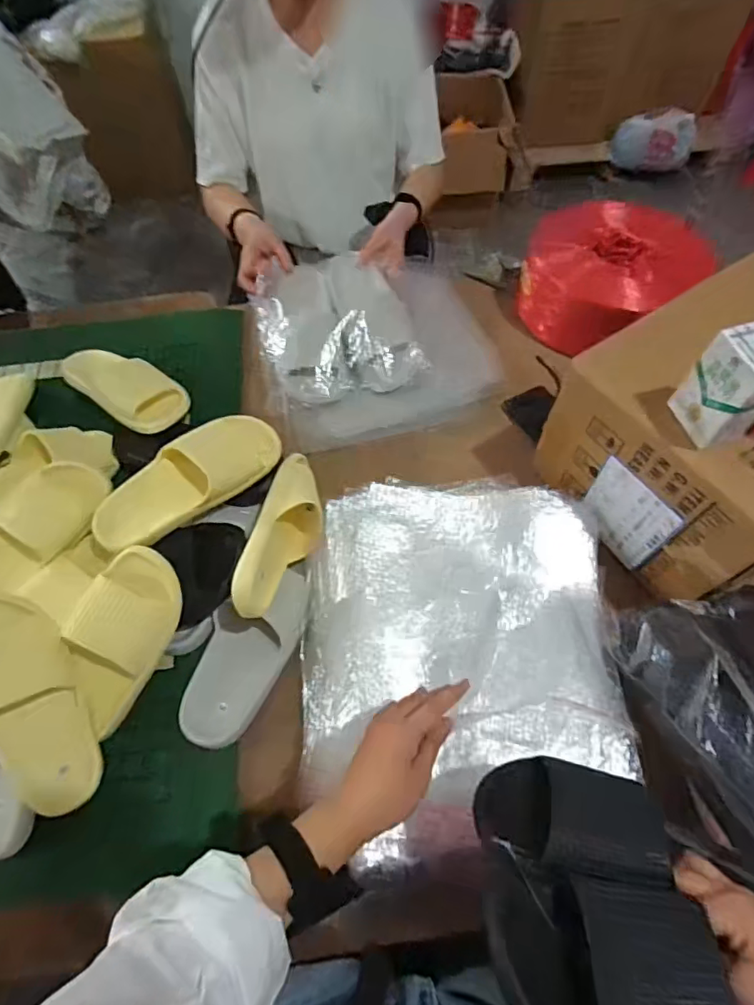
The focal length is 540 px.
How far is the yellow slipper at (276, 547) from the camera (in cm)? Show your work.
Opposite edges: (307, 461), (241, 617)
Actual size across the line of sight ≈ 21.9 cm
Size in the image = sqrt((307 - 241)^2 + (617 - 461)^2) = 169 px
Distance from the camera = focal length * actual size / size in the image = 540 * 21.9 / 169 = 70.0 cm
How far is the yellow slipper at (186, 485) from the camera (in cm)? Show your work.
Opposite edges: (92, 538), (273, 429)
Actual size across the line of sight ≈ 27.1 cm
Size in the image = sqrt((273 - 92)^2 + (538 - 429)^2) = 211 px
Distance from the camera = focal length * actual size / size in the image = 540 * 27.1 / 211 = 69.4 cm
